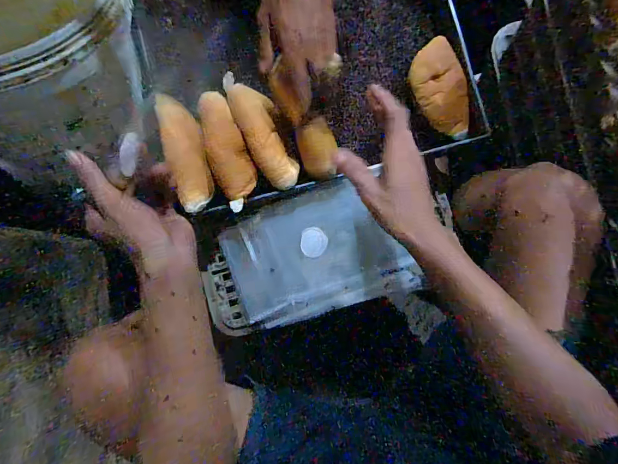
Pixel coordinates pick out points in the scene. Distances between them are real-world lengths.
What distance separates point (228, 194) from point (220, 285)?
0.16 metres

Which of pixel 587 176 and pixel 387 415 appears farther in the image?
pixel 387 415

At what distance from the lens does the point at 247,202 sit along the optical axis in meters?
0.56

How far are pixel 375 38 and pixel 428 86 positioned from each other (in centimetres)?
11.7

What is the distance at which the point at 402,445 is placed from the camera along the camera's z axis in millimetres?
479

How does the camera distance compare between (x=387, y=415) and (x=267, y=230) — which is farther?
(x=267, y=230)

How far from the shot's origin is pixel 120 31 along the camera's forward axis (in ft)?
1.73

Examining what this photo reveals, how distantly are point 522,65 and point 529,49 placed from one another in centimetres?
2.1

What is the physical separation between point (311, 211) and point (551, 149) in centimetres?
32.2

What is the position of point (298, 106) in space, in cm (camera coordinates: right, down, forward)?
(-1.4, -16.6, 50.5)

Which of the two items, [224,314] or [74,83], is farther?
[224,314]

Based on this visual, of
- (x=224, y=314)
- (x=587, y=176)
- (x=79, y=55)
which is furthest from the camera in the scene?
(x=224, y=314)

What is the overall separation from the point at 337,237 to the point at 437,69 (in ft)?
0.94

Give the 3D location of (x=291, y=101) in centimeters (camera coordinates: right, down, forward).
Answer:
(-2.4, -17.4, 50.7)

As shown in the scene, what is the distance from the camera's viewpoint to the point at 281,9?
0.43 m

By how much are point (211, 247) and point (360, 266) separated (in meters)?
0.24

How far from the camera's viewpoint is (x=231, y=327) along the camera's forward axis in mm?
594

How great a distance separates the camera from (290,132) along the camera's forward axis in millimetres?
541

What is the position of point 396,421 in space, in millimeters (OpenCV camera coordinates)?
(114, 247, 496)

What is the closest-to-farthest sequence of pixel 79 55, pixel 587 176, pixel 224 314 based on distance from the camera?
pixel 587 176 → pixel 79 55 → pixel 224 314

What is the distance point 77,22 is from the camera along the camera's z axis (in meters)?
0.47

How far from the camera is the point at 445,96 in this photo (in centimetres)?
55.8

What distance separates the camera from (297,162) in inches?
21.64
